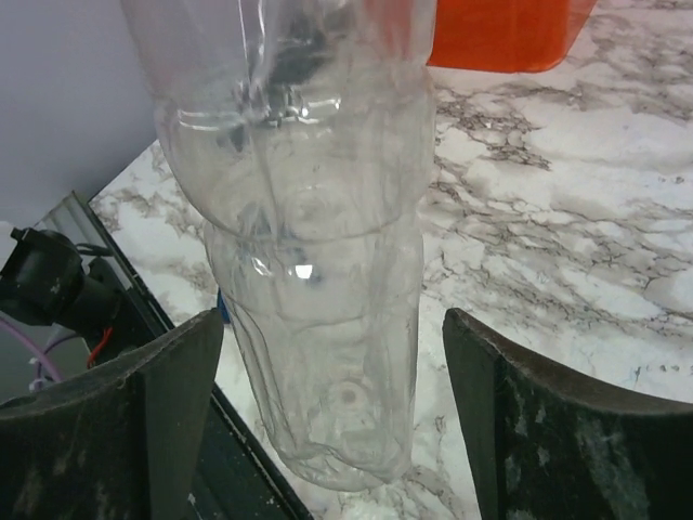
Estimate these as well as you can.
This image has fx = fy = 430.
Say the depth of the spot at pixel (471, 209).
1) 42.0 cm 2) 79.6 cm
1
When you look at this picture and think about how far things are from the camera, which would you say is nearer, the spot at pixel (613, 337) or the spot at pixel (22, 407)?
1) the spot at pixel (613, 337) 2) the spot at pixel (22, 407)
2
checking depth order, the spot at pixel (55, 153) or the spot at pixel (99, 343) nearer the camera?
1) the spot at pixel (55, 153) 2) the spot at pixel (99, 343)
2
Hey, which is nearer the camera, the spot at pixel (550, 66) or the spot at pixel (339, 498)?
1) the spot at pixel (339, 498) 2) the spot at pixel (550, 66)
1
